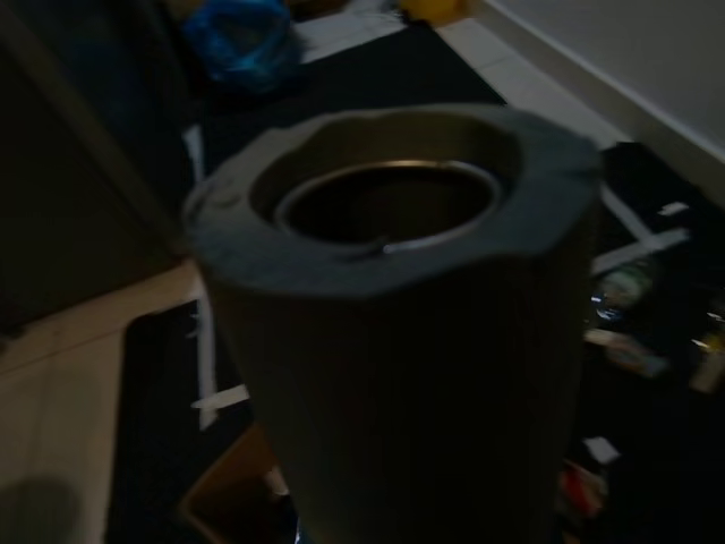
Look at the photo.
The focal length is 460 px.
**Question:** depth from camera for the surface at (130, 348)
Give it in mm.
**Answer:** About 872 mm.

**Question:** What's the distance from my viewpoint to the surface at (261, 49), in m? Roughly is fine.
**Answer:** About 1.27 m.

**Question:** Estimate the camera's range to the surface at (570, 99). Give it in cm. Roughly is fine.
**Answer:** About 106 cm.

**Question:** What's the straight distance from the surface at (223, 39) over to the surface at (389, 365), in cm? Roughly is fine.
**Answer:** About 141 cm.

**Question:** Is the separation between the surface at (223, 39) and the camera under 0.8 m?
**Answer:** No.

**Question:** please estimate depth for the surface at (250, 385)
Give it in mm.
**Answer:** About 71 mm.

